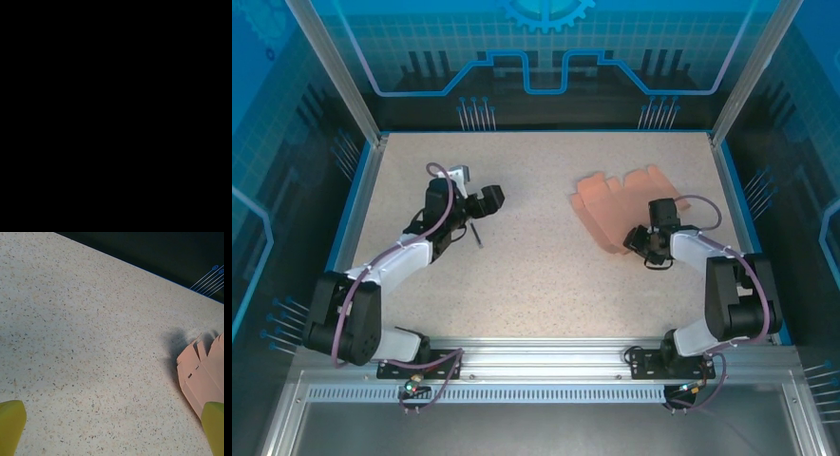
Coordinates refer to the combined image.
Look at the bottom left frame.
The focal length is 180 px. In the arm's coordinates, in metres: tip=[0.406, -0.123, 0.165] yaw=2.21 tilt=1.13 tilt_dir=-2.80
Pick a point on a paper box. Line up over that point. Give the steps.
Paper box: pixel (215, 374)
Going straight down, the gripper lands at: (42, 436)
Gap right in the picture ≈ 0.385 m
Gap up in the picture ≈ 0.157 m
Picture right, in the arm's axes = (cos(yaw), sin(yaw)) = (cos(2.21), sin(2.21)) = (-0.597, 0.803)
Picture up, in the arm's axes = (-sin(yaw), cos(yaw)) = (-0.803, -0.597)
Move = gap right × picture right + gap up × picture up = 0.385 × (-0.597, 0.803) + 0.157 × (-0.803, -0.597) = (-0.356, 0.215) m
New position = tip + move = (0.406, -0.123) + (-0.356, 0.215) = (0.050, 0.092) m
Distance to move = √((-0.356)² + 0.215²) = 0.416 m
Lined up already (within 0.02 m)? 0.416 ≥ 0.02, so no
